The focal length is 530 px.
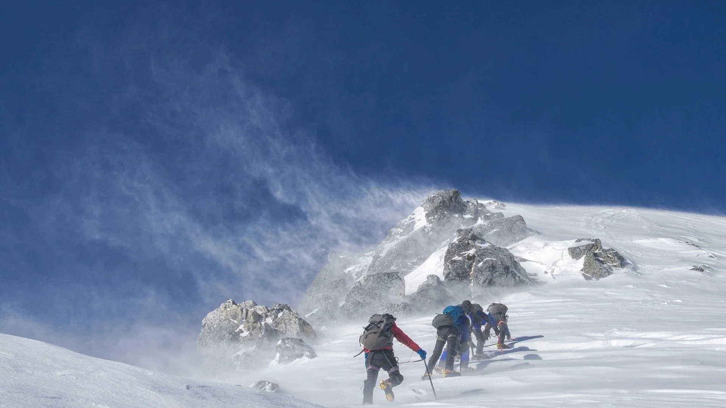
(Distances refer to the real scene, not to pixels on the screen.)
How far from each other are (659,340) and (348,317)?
67.3ft

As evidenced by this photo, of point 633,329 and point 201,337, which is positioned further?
point 201,337

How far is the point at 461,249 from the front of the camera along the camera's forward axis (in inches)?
1486

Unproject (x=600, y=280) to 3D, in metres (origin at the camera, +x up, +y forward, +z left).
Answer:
(-4.77, 33.16, -14.72)

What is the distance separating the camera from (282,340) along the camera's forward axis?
23.6 metres

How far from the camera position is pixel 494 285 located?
1318 inches

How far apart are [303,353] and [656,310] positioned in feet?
50.5

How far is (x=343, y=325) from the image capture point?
31125mm

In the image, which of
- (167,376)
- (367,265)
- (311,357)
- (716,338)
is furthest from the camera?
(367,265)

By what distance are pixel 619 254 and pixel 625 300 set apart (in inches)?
421

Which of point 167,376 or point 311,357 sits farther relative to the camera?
point 311,357

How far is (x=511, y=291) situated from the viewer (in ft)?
108

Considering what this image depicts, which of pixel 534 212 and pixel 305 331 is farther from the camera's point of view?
pixel 534 212

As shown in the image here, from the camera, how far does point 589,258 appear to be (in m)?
35.5

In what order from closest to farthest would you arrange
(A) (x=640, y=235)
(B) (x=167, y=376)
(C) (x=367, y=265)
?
(B) (x=167, y=376)
(A) (x=640, y=235)
(C) (x=367, y=265)

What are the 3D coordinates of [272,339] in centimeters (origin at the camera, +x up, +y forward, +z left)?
(-714, 2806, 476)

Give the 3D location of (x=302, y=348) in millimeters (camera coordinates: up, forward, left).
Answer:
(-6173, 22750, 2567)

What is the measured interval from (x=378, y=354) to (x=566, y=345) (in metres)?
7.84

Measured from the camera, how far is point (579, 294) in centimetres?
2975

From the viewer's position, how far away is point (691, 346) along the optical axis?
13008mm

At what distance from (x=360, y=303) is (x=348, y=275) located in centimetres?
2550

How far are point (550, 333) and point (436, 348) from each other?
7697 mm

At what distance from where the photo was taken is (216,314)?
3225 centimetres
